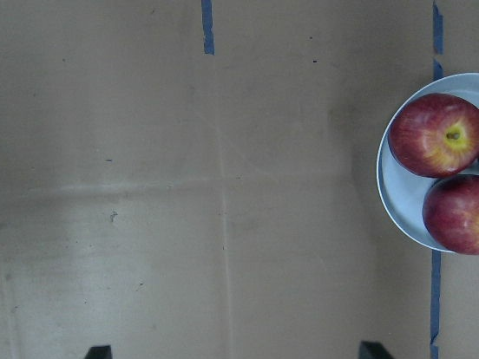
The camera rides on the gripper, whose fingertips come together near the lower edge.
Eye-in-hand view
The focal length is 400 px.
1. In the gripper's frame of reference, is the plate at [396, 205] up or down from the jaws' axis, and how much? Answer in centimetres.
Move 3.6 centimetres up.
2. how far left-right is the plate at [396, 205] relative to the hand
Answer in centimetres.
Probably 19.4 centimetres to the right.
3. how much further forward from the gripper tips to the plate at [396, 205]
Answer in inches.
Something like 10.7 inches.
